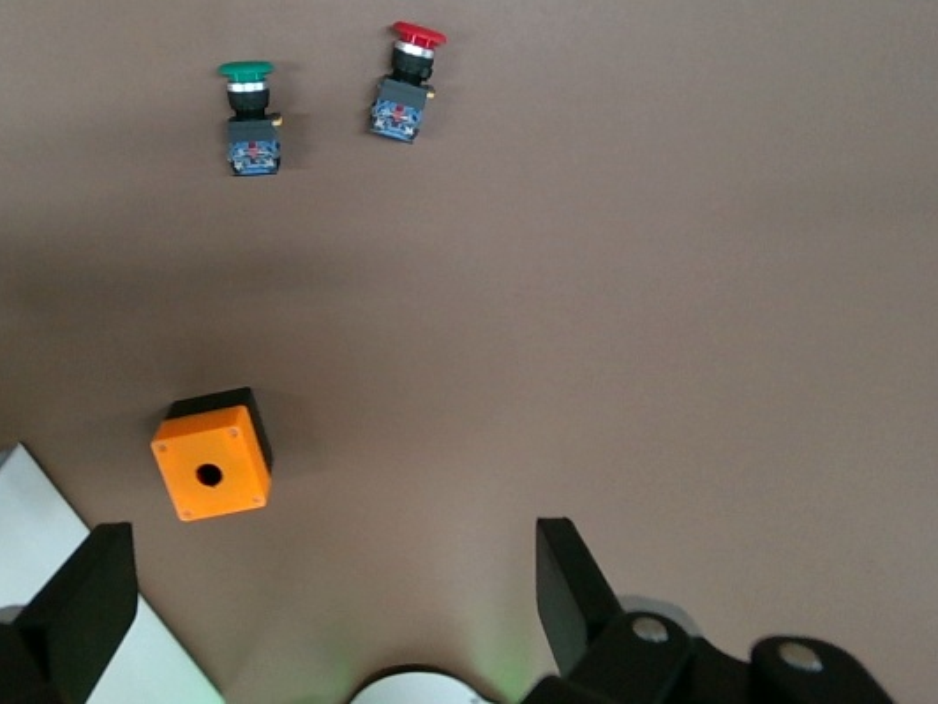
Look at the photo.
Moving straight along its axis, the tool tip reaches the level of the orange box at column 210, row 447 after 356 mm.
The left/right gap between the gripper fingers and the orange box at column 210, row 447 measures 119 mm to the left.
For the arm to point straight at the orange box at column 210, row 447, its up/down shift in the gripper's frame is 109 mm down.
